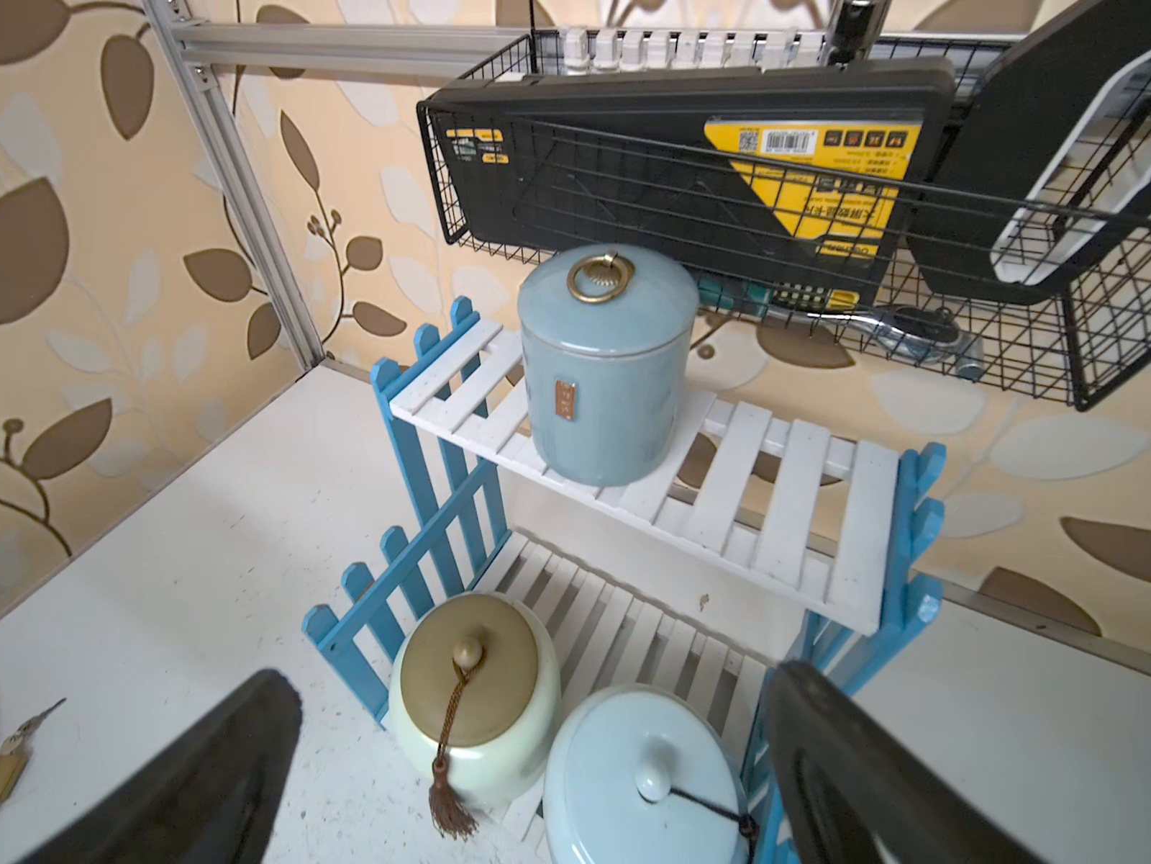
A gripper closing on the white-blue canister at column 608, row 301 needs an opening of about 7.2cm.
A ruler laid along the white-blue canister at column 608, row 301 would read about 10.7cm.
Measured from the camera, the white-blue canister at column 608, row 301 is 19.9cm away.
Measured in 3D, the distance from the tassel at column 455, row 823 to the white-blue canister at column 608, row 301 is 34.1cm.
